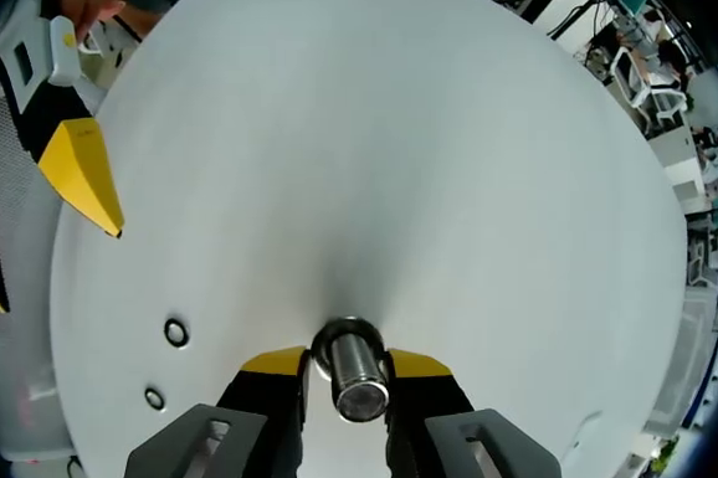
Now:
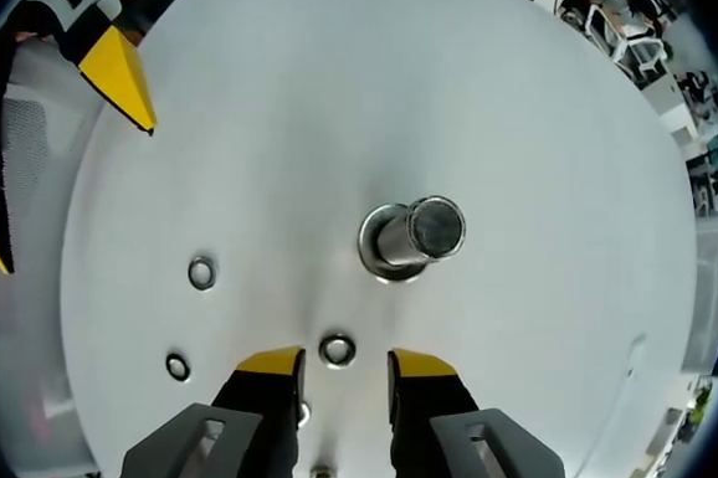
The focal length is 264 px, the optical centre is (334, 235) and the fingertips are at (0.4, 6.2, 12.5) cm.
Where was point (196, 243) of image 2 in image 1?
[173, 302]
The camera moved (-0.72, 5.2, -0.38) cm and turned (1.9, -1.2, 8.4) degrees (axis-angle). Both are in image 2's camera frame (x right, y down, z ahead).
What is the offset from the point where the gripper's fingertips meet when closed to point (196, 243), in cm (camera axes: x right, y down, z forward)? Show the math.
In image 1: (173, 302)
Lens distortion: too large to triangulate
Depth by eye ≈ 13.2 cm
Right of the camera ≈ -7.6 cm
Down from the camera ≈ 0.5 cm
Offset = (right, down, depth) - fingertips = (-7.6, 0.5, 13.2) - (0.4, 6.2, 12.5) = (-8.0, -5.7, 0.7) cm
Would closing now pinch that exact spot? no
